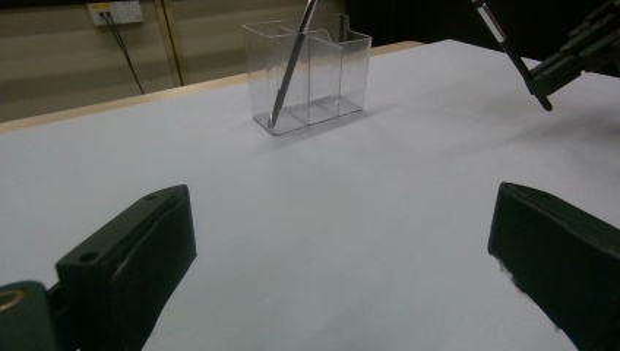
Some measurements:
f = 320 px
1. Nearer to camera: the spot at (544, 221), or the leaning pen at (290, 66)? Return JSON.
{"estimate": "spot at (544, 221)"}
2. How far back is the holder at (332, 75) relative to the spot at (332, 253), as seen by the camera (cm)? Return JSON.
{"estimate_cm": 12.3}
3. The spot at (471, 94) closer than the spot at (75, 138)? Return JSON.
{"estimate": false}
4. I want to know how far the spot at (578, 47) is from the camera. I need it in cm. Return JSON.
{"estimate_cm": 30.9}
5. Guess how far the spot at (414, 233) is from the lens. I need it in cm. Return JSON.
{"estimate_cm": 22.7}
6. What's the as-the-crow-flies distance from the spot at (544, 221) to the spot at (578, 47) (cm)? Return JSON.
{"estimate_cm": 34.9}
7. Judging from the image, how far is the holder at (332, 75) from the leaning pen at (290, 66) (cm)? Return JSON.
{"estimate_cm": 5.4}
8. From the camera, how far is the spot at (375, 19) (cm)? Return JSON.
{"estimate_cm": 145.9}
